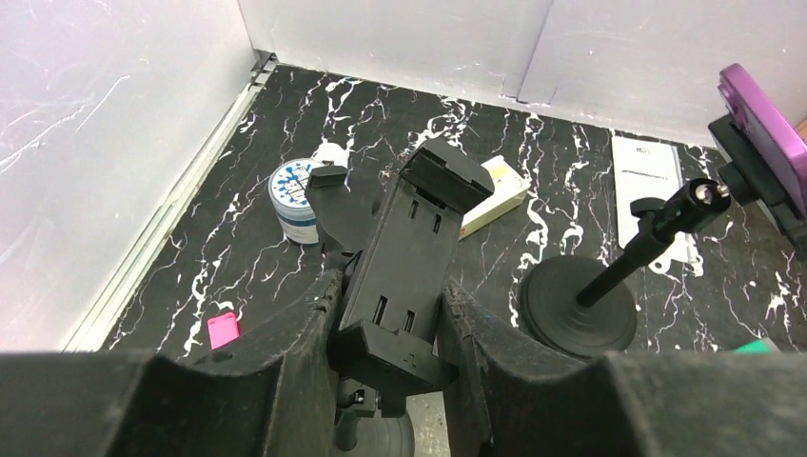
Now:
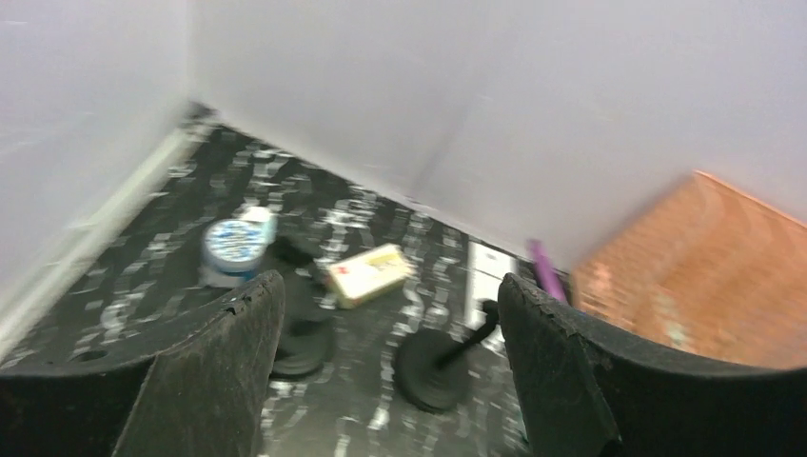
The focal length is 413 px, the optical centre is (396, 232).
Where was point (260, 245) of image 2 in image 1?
hidden
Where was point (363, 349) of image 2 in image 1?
[477, 292]
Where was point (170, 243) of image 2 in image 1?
[245, 202]
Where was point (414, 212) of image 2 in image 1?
[523, 115]
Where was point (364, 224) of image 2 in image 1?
[458, 140]
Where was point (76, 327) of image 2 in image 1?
[167, 303]
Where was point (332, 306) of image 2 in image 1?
hidden
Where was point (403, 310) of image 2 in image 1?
[525, 237]
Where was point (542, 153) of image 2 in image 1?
out of view
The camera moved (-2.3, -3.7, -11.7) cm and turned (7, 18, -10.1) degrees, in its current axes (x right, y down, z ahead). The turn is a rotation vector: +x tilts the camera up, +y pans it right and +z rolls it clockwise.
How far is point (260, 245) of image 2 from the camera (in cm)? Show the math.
In image 1: hidden, so can't triangulate
Depth by eye ~ 48.9 cm
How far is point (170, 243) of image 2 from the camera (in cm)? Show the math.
In image 1: (245, 202)
Lens distortion: small
Without the rotation = (245, 202) rotated by (-7, -18, 10.1) degrees = (80, 208)
Parallax in x = 80 - 170 = -90 px
Pixels from centre = 80 - 396 = -316 px
Depth = (focal length * move right - pixels from centre * move ahead) / parallax = (413 * (-2.3) - (-316) * (-11.7)) / (-90) = (-949.9 - 3697.2) / (-90) = -4647.1 / (-90) = 51.6 cm
